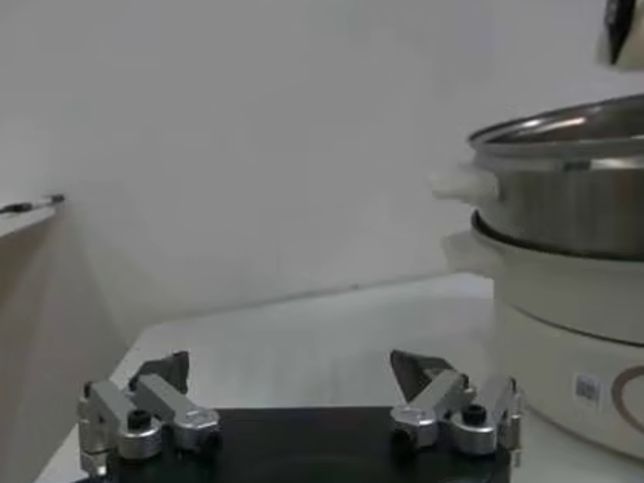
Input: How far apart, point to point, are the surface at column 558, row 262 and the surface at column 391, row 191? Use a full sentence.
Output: The distance of the surface at column 558, row 262 from the surface at column 391, row 191 is about 40.6 centimeters.
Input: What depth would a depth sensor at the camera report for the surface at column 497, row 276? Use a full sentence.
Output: The surface at column 497, row 276 sits 41.1 centimeters from the camera.
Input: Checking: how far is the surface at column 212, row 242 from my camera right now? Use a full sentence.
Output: The camera sees the surface at column 212, row 242 at a depth of 75.3 centimeters.
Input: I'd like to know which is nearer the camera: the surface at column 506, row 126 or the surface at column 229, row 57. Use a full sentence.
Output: Comparing the surface at column 506, row 126 and the surface at column 229, row 57, the smaller distance from the camera belongs to the surface at column 506, row 126.
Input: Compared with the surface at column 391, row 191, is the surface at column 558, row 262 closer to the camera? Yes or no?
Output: yes
